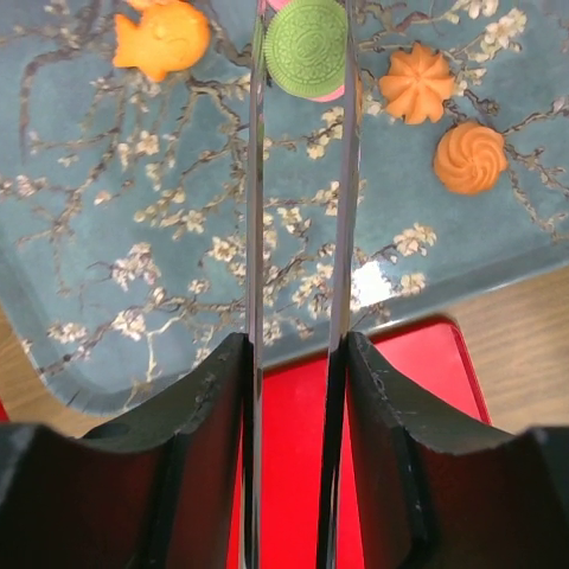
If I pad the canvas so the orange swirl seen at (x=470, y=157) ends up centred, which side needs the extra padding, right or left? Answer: right
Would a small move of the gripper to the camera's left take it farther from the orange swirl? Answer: yes
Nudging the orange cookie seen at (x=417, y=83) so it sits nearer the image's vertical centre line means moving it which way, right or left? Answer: left
